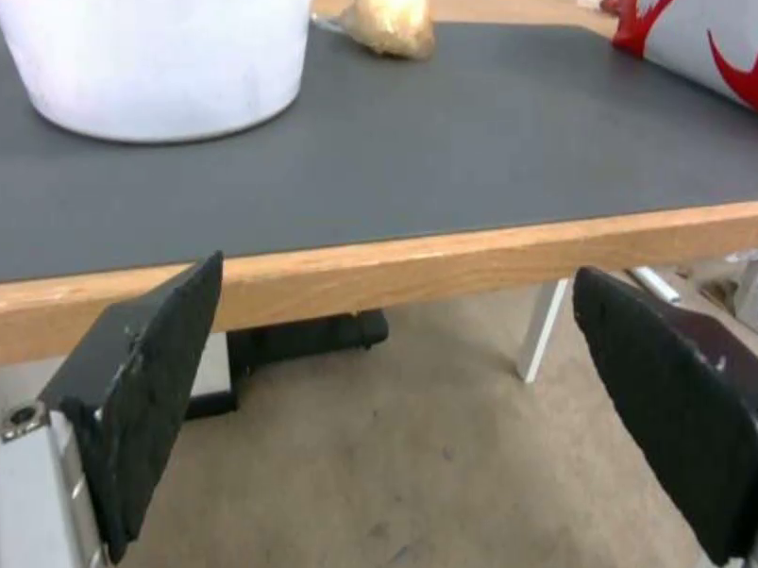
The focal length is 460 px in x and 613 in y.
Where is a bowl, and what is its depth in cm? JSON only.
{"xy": [145, 35], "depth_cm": 24.4}
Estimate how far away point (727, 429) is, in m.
0.08
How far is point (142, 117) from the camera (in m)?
0.27
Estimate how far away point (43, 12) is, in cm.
23.8
